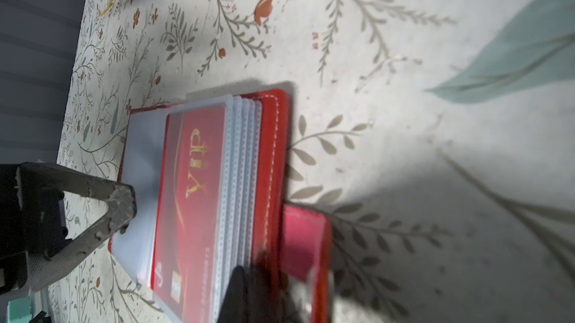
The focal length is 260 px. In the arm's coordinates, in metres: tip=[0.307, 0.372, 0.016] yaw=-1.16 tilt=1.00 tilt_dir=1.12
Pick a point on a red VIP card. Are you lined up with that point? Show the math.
Red VIP card: at (186, 255)
Spot straight below the gripper: (252, 282)
Gap right in the picture ≈ -0.024 m
Gap up in the picture ≈ 0.007 m
Picture right, in the arm's axes = (cos(yaw), sin(yaw)) = (cos(-1.16), sin(-1.16)) = (0.399, -0.917)
Picture up, in the arm's axes = (-sin(yaw), cos(yaw)) = (0.917, 0.399)
Move = gap right · picture right + gap up · picture up = -0.024 · (0.399, -0.917) + 0.007 · (0.917, 0.399) = (-0.003, 0.025) m
Target = tip + move = (0.307, 0.372) + (-0.003, 0.025) = (0.304, 0.397) m
Distance to move = √((-0.003)² + 0.025²) = 0.025 m
Lined up (within 0.02 m)? 0.025 ≥ 0.02, so no
